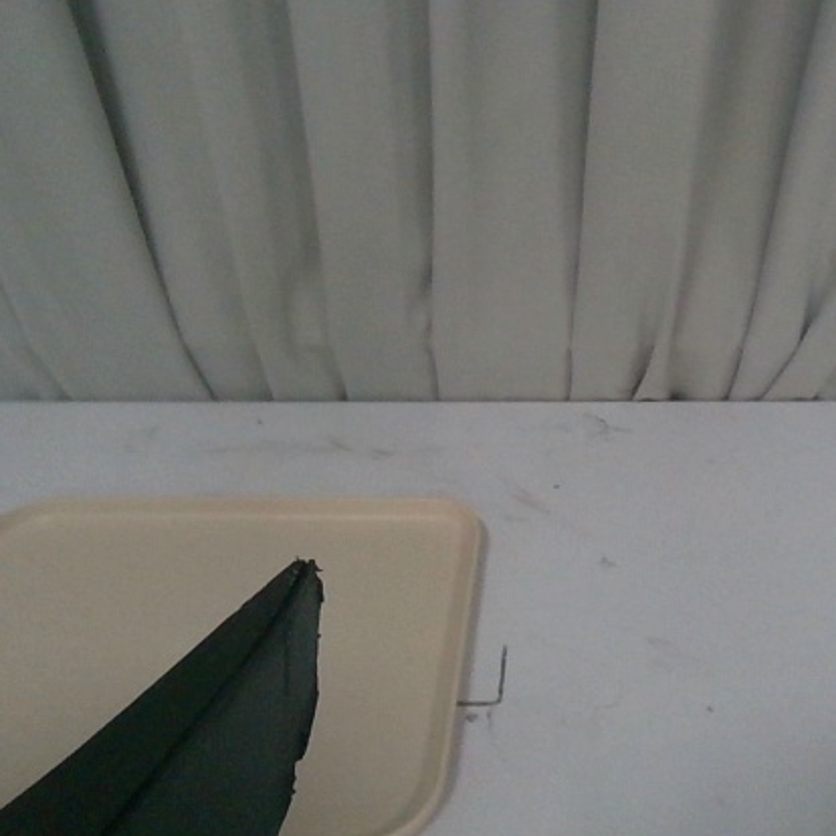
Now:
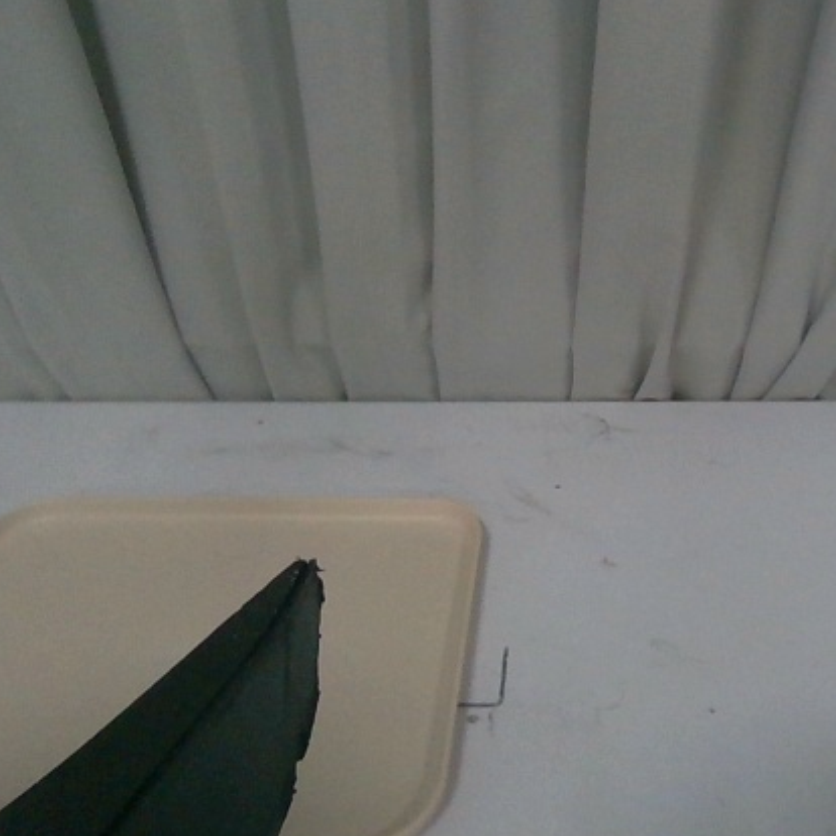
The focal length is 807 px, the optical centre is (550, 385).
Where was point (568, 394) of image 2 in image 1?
[567, 394]
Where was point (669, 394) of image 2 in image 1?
[668, 394]
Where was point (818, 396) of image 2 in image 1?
[817, 397]
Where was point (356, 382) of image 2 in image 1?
[355, 382]
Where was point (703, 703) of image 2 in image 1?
[702, 702]
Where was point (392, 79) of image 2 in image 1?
[392, 79]
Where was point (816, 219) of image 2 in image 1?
[815, 219]
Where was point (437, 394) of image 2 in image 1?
[436, 394]
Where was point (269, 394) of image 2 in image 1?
[268, 394]
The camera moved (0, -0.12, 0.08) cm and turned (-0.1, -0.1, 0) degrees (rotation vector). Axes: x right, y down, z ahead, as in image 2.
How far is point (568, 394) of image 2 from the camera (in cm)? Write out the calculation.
In image 1: (567, 394)
Lens distortion: small
With the camera's turn undone = (567, 394) rotated by (0.1, 0.1, 0) degrees = (568, 393)
Parallax in y = 393 - 394 = -1 px, too small to triangulate
Estimated depth ~ 63.1 cm
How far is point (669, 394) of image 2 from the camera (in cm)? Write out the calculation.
In image 1: (668, 394)
Lens distortion: small
With the camera's turn undone = (668, 394) rotated by (0.1, 0.1, 0) degrees = (669, 393)
Parallax in y = 393 - 394 = -1 px, too small to triangulate
Estimated depth ~ 63.5 cm
